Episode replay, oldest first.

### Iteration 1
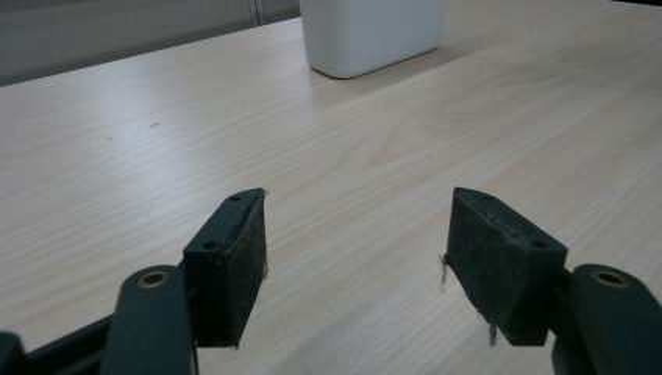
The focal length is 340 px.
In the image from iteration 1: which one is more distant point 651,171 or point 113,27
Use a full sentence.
Of point 651,171 and point 113,27, the camera is farther from point 113,27.


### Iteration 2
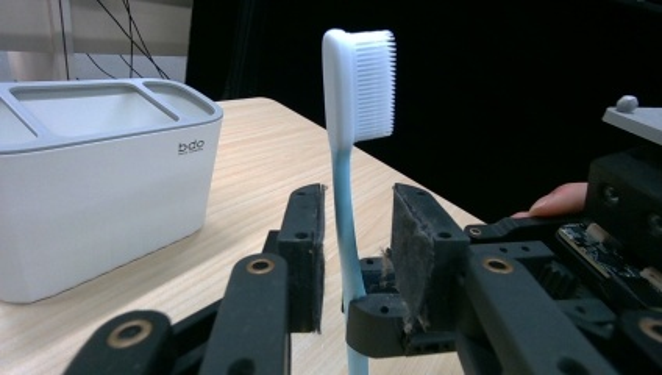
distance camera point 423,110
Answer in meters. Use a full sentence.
The distance from the camera to point 423,110 is 1.049 m.

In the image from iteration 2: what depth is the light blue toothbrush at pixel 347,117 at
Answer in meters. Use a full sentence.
From the look of it, the light blue toothbrush at pixel 347,117 is 0.102 m from the camera.

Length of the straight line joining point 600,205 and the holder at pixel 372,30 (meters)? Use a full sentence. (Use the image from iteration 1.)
A string stretched from point 600,205 to the holder at pixel 372,30 would measure 0.214 m.

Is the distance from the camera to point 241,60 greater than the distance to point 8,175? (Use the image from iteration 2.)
Yes.

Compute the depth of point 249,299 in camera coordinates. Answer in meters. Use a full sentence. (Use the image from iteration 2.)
The image puts point 249,299 at a depth of 0.061 m.

